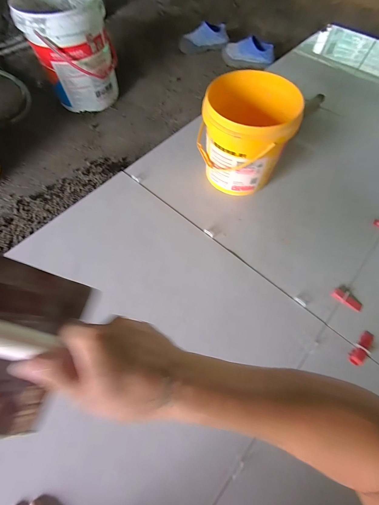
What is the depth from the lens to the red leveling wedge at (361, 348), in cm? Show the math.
Edges: (372, 334), (352, 364)
True span across the view ≈ 8.4 cm
Span in pixels = √((372 - 352)² + (364 - 334)²) = 36 px
Focal length ≈ 240 px
Depth = focal length · true span / span in pixels = 240 · 8.4 / 36 = 56.0 cm
